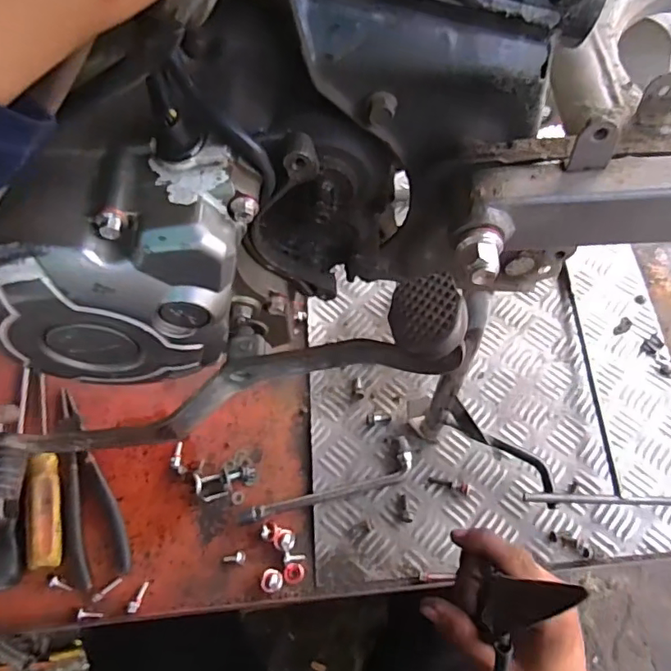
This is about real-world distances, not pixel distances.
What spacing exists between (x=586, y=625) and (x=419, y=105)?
86.3cm

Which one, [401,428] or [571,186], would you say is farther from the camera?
[401,428]

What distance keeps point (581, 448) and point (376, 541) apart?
9.11 inches

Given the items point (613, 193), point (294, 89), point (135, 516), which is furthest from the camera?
point (135, 516)

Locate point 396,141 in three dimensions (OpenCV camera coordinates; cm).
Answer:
(3.5, -10.2, 29.8)

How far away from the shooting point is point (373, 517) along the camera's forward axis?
527 mm

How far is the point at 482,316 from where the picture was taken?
0.43 m

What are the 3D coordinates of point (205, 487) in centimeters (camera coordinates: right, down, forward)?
(-12.9, 15.8, 56.3)

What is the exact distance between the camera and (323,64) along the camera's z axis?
0.27 m

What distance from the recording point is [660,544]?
0.48m

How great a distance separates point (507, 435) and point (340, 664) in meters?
0.55

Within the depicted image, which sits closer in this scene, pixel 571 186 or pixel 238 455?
pixel 571 186

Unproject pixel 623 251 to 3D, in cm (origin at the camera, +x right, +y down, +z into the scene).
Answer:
(35.7, -10.1, 64.0)

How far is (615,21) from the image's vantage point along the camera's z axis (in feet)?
1.06

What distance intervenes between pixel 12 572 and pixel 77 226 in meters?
0.43

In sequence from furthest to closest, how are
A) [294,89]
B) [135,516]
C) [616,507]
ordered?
[135,516]
[616,507]
[294,89]

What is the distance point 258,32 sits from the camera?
278mm

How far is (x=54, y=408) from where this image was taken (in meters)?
0.62

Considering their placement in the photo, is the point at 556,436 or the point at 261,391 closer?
the point at 556,436

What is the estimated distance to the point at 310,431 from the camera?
0.58 metres

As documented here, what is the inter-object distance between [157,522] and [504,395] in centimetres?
38.1

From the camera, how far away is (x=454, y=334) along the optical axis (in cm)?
22.5

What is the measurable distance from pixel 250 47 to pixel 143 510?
1.471 ft
